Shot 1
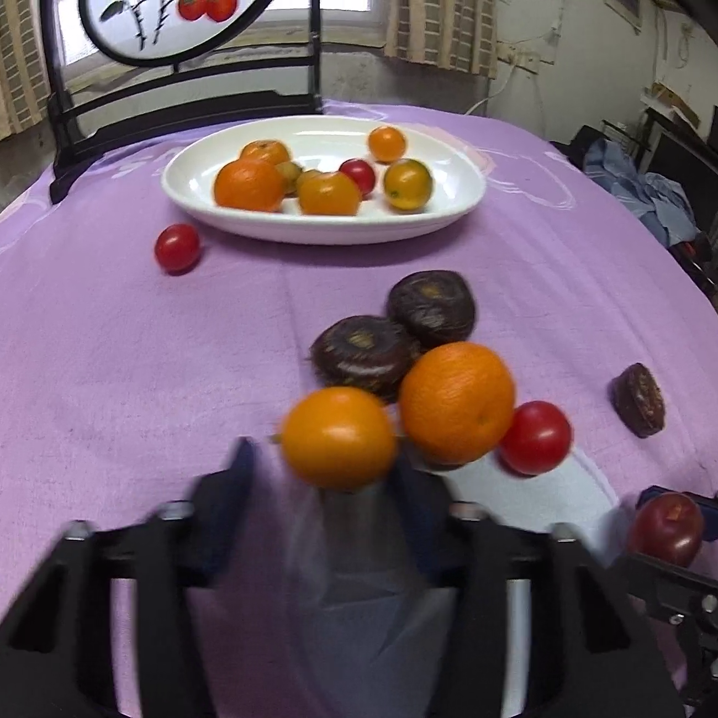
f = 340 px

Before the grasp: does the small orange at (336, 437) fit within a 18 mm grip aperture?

no

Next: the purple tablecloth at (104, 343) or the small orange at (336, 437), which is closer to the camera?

the small orange

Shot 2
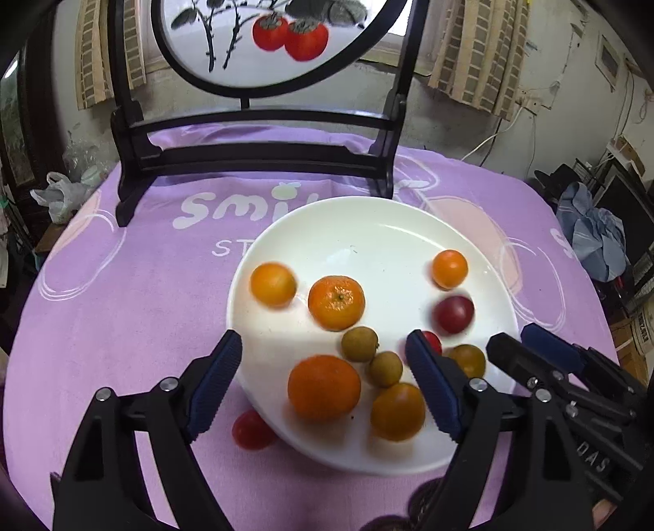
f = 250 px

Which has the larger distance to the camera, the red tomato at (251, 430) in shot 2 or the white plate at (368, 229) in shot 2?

the white plate

